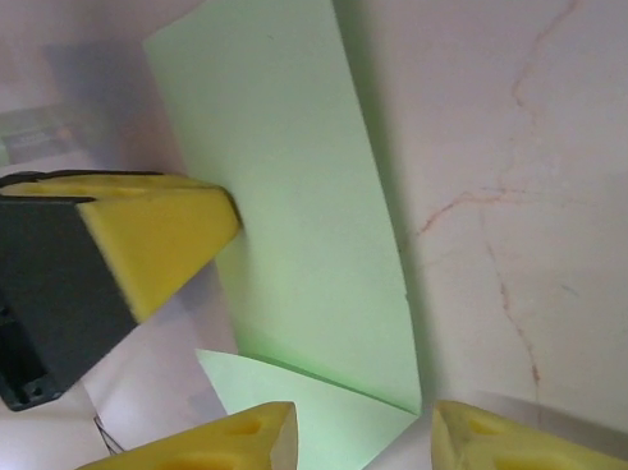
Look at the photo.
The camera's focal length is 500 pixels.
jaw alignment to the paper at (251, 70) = Left 2.8 cm, up 5.6 cm.
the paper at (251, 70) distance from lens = 12.2 cm.
